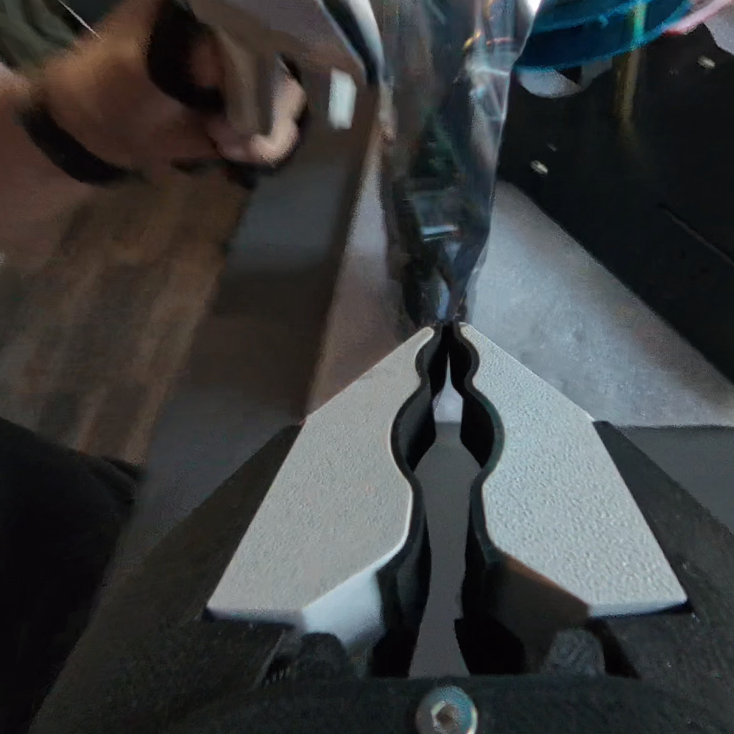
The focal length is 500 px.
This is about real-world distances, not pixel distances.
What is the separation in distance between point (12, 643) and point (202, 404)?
0.117 meters

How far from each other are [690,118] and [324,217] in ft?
0.611

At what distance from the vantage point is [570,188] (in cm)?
21.6

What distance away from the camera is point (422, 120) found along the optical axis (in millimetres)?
125

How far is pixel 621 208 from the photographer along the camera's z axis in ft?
0.665

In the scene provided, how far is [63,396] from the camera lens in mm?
1845

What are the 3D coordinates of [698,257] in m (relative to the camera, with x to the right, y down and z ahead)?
(0.135, -0.045, 0.181)

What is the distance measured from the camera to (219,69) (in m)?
0.207

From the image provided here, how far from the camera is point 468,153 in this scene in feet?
0.410

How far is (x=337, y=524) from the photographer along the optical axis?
7.8 centimetres

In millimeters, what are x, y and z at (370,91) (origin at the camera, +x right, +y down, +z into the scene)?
(7, -167, 307)

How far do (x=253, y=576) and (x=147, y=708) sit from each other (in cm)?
1.7

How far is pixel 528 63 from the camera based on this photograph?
0.200 m

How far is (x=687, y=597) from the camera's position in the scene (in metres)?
0.058

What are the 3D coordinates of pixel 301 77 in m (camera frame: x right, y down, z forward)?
(-0.027, -0.138, 0.248)
